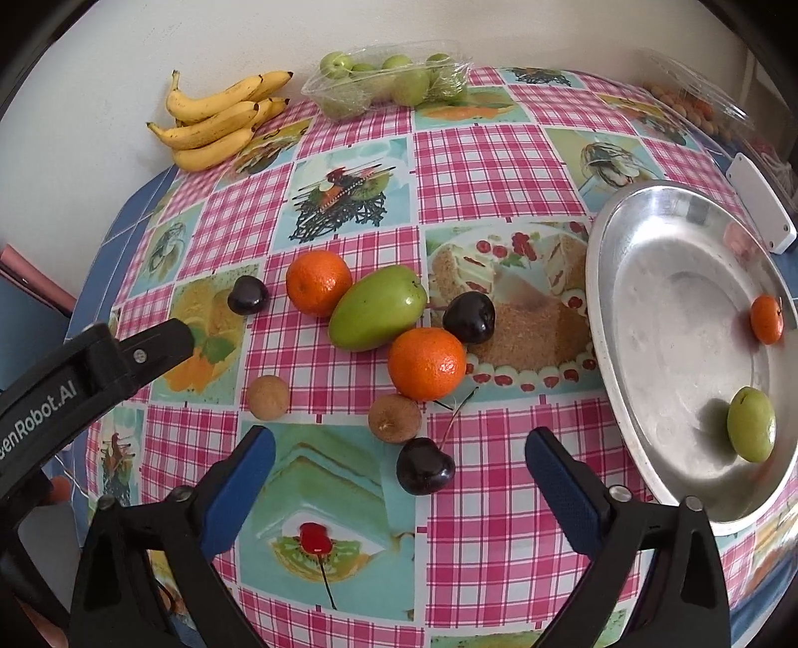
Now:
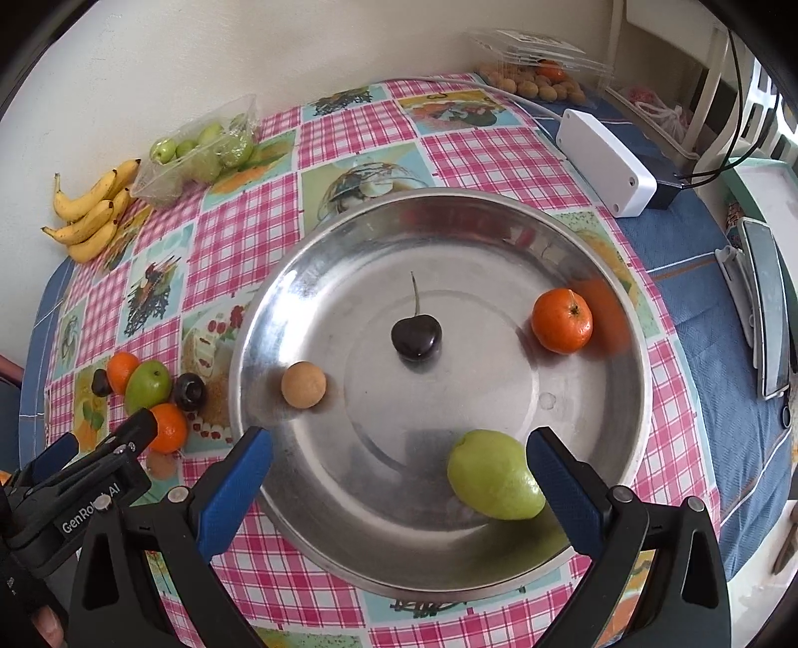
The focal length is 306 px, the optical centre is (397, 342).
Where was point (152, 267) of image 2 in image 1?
[341, 171]
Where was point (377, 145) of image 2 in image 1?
[608, 130]
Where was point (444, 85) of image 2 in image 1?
[627, 93]
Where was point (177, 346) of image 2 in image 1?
[418, 261]
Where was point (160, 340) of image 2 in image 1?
[379, 251]
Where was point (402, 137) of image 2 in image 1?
[626, 131]
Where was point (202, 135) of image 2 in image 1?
[390, 62]
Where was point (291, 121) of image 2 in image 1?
[491, 78]
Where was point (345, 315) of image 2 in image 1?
[643, 274]
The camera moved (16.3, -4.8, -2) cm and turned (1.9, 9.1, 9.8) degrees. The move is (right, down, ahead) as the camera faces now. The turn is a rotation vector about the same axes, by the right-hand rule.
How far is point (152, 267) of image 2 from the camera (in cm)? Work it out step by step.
In image 1: (341, 171)
Lens distortion: too large to triangulate
Depth ≈ 25.8 cm
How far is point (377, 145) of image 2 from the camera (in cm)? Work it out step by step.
In image 1: (608, 130)
Lens distortion: too large to triangulate
Depth ≈ 25.8 cm
